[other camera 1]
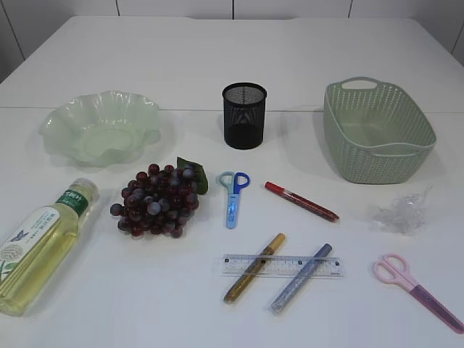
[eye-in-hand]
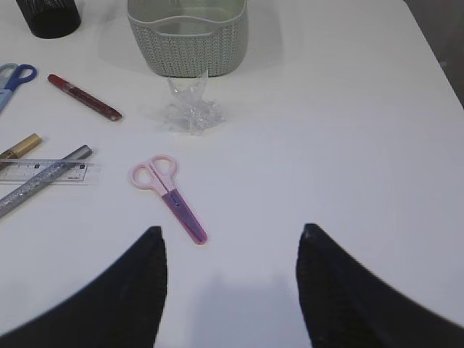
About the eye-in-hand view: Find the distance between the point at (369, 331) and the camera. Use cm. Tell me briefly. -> Maybe 6.4 cm.
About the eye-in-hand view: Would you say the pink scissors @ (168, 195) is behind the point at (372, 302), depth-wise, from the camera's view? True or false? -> True.
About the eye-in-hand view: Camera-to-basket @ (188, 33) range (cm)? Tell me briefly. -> It's about 43.7 cm away.
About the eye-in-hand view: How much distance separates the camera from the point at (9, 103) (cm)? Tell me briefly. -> It's 47.7 cm away.
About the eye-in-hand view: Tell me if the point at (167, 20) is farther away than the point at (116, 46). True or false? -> False.
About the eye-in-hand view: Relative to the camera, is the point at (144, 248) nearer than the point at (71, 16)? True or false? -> True.
